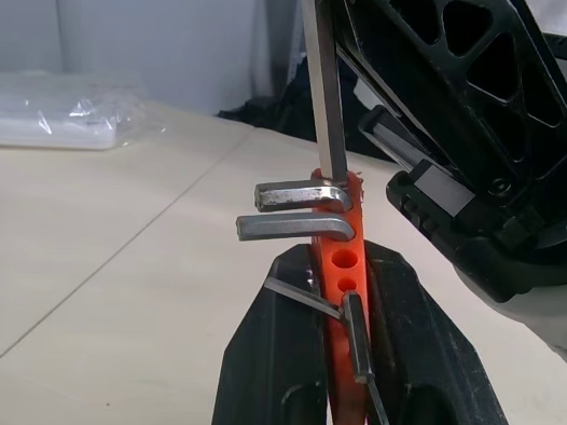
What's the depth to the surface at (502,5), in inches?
2.7 inches
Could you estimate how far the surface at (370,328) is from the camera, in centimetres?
7.1 centimetres
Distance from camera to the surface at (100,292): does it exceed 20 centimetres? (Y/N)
Y
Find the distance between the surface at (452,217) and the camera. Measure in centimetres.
9.9 centimetres
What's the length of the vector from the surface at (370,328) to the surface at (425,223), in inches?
1.6 inches
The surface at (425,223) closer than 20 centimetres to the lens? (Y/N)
Y
